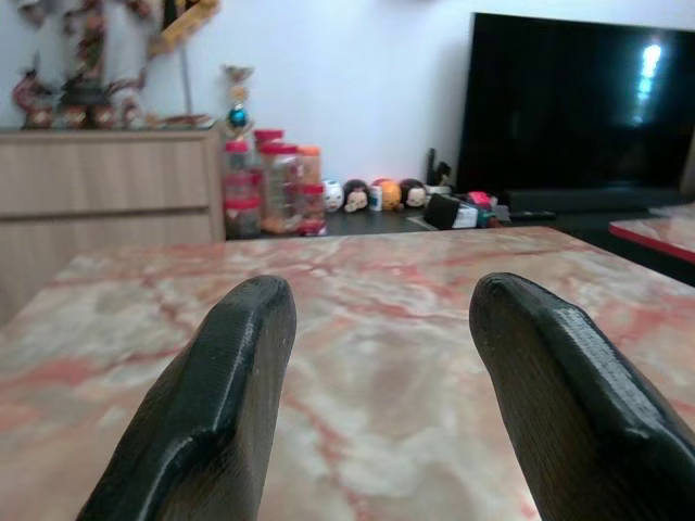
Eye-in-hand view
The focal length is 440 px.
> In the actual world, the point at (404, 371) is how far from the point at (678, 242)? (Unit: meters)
0.787
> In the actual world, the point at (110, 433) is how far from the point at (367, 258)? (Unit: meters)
0.448
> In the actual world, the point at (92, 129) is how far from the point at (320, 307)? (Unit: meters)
0.729
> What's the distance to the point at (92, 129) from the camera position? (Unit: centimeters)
92.7
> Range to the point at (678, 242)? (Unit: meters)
0.889
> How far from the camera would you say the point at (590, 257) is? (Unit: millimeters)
745
